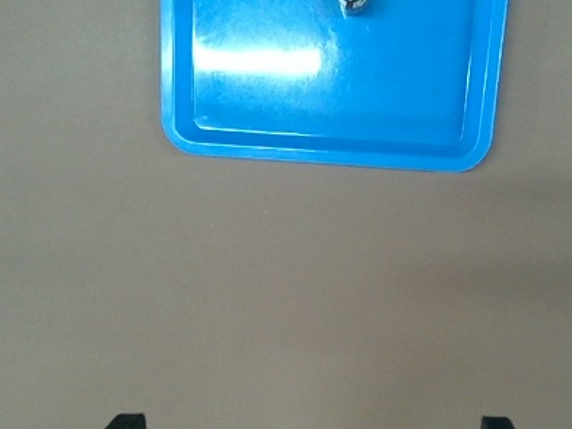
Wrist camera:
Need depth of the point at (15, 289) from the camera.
68.2cm.
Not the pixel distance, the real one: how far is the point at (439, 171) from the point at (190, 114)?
26.8cm.
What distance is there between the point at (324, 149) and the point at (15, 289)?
39.5cm.
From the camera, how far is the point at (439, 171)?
58.6cm.
